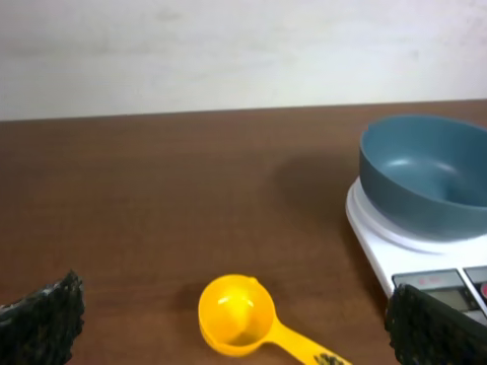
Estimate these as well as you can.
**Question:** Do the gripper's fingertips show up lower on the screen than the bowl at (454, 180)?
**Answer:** yes

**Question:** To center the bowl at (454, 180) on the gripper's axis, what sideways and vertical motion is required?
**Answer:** 0.255 m to the right, 0.098 m down

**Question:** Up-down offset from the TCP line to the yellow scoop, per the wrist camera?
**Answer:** 0.170 m down

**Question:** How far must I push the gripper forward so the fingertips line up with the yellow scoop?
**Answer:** 0.136 m

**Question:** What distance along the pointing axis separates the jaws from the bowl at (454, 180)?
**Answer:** 0.282 m

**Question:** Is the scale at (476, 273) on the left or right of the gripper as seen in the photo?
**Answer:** right

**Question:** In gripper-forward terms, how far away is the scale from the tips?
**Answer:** 0.174 m

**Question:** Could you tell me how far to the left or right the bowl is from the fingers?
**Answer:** 0.255 m to the right

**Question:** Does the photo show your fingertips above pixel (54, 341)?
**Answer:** yes

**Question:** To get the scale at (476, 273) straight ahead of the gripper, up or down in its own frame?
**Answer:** down

